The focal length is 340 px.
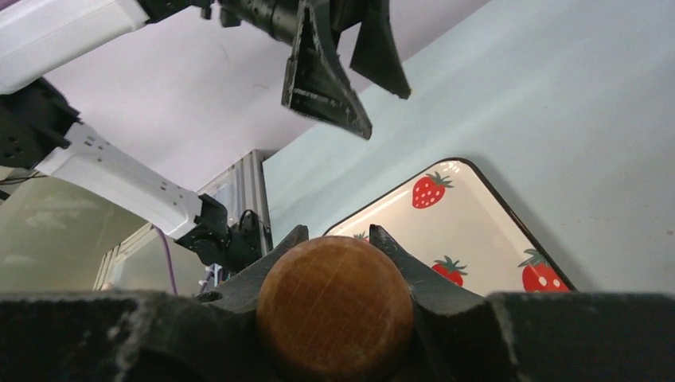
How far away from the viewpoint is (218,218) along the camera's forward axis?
556 millimetres

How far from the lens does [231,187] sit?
2.680ft

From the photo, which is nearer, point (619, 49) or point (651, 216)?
point (651, 216)

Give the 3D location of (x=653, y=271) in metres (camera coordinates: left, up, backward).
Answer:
(-0.289, -0.073, -0.312)

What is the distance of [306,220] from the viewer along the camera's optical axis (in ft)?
1.997

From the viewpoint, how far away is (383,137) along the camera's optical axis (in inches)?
24.43

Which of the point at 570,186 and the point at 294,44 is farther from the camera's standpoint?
the point at 570,186

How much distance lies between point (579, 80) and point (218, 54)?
624 millimetres

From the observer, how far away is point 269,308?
82 mm

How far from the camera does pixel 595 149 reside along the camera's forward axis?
40.1 centimetres

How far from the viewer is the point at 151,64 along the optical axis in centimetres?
66.7

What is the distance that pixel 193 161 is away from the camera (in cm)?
84.7

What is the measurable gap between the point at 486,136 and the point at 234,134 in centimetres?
57.0

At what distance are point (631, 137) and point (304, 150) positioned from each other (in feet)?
1.768

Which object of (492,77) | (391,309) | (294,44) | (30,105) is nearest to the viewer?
(391,309)

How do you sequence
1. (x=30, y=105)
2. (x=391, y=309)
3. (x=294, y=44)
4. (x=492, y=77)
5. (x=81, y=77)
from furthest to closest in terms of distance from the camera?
1. (x=81, y=77)
2. (x=492, y=77)
3. (x=30, y=105)
4. (x=294, y=44)
5. (x=391, y=309)

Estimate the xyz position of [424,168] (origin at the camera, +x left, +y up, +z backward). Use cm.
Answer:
(-13.0, 3.7, -52.8)

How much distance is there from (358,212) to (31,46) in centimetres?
41.6

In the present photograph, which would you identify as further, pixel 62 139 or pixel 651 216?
pixel 62 139

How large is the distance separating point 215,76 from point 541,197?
639 millimetres

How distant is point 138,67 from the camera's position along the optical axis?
26.16 inches

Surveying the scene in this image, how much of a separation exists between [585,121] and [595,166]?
2.78 inches

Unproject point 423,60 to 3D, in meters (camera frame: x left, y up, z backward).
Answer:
(-0.165, 0.261, -0.676)
